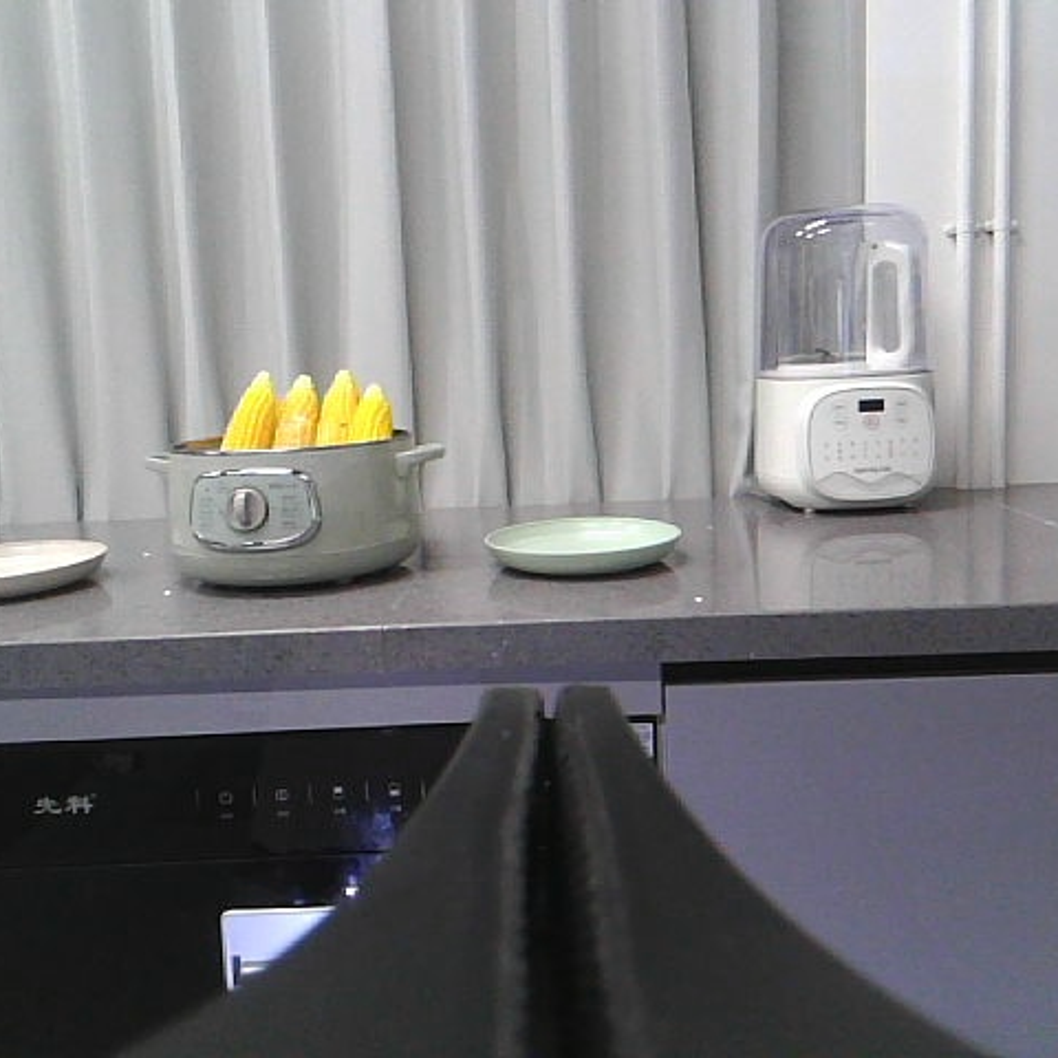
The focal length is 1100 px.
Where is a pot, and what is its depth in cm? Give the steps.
Location: (283, 516)
Edges: (168, 515), (419, 504)
Span in the image = √((419 − 168)² + (515 − 504)²) = 251 px
Actual span ≈ 23.4 cm
Distance = focal length × actual span / span in the image = 1100 × 23.4 / 251 = 102.5 cm
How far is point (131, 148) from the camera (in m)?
1.474
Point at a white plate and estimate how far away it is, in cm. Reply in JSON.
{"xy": [73, 560], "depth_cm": 108.7}
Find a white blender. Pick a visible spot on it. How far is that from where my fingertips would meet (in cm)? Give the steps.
Where the fingertips would meet: at (551, 769), depth ≈ 12.0 cm
White blender: at (847, 430), depth ≈ 128.3 cm
Ahead = object depth − fingertip depth = 128.3 − 12.0 = 116.3 cm
Right of the fingertips ≈ 34.5 cm
Down from the fingertips ≈ -10.5 cm
Straight-line distance = √(ahead² + right² + down²) = √(116.3² + 34.5² + (-10.5)²) = 121.8 cm
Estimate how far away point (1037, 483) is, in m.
1.503
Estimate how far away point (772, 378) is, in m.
1.366
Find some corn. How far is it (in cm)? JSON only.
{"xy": [254, 417], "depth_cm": 114.1}
